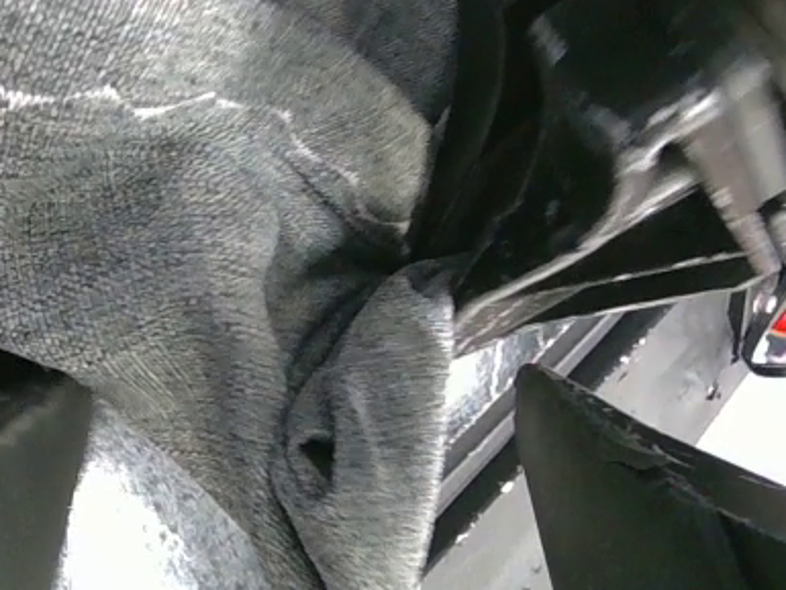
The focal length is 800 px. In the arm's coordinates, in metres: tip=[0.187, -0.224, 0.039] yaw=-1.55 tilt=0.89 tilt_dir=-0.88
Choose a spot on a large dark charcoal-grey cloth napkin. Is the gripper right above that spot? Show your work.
Large dark charcoal-grey cloth napkin: pixel (111, 37)
Where the gripper would land: (305, 382)
Error right in the picture ~ -0.030 m
Error up in the picture ~ 0.063 m
Picture right, in the arm's axes = (cos(yaw), sin(yaw)) = (cos(-1.55), sin(-1.55)) = (0.021, -1.000)
Picture up, in the arm's axes = (-sin(yaw), cos(yaw)) = (1.000, 0.021)
Move = error right * picture right + error up * picture up = -0.030 * (0.021, -1.000) + 0.063 * (1.000, 0.021) = (0.062, 0.031) m
Target = tip + move = (0.187, -0.224) + (0.062, 0.031) = (0.249, -0.193) m
Length of the move = sqrt(0.062**2 + 0.031**2) = 0.069 m
Lined up (within 0.02 m)? 0.069 >= 0.02, so no
